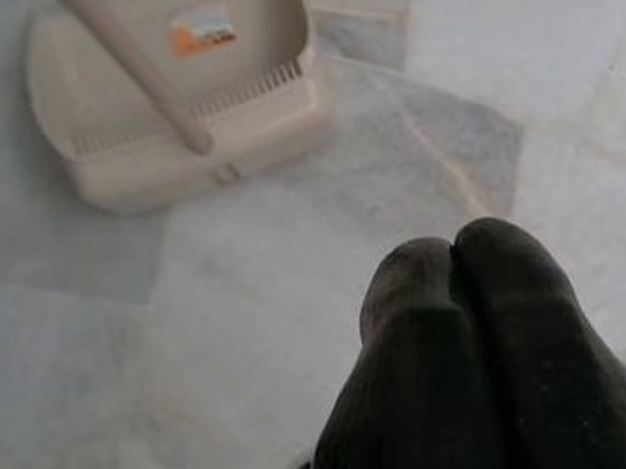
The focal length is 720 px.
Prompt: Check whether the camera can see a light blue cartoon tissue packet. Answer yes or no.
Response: No.

Prompt: Locate the orange label with one point. Not visible? Then just say "missing".
Response: (x=205, y=27)

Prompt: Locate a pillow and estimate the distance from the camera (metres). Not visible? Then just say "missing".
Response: missing

Prompt: What's the depth of point (x=41, y=104) in this frame (metres)?
Response: 0.672 m.

